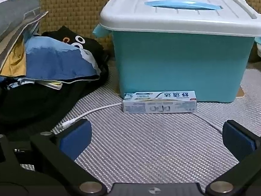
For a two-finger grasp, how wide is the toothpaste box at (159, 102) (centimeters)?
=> Approximately 3.6 centimeters
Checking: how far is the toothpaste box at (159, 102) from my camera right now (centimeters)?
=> Approximately 36.2 centimeters
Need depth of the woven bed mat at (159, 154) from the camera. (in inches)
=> Approximately 11.3 inches
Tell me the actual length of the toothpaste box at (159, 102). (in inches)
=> Approximately 4.8 inches
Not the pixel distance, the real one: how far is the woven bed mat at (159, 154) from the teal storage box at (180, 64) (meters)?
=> Approximately 0.145 meters
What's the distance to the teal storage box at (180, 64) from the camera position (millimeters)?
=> Approximately 357 millimeters
